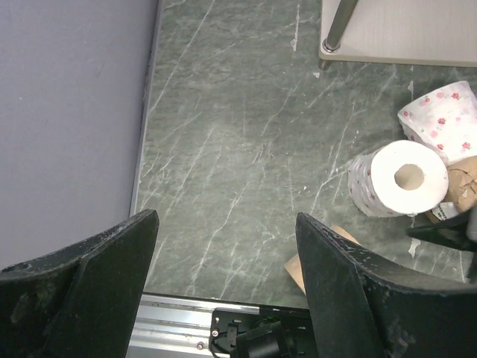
Prompt: Where should a robot be, left or right of the plain white roll at (401,179), to push it away from the side edge of the picture it's nearest?
Response: Right.

Prompt: To lose sight of the plain white roll at (401,179) as quickly as possible by panning, which way should the camera go, left or right?
Response: Left.

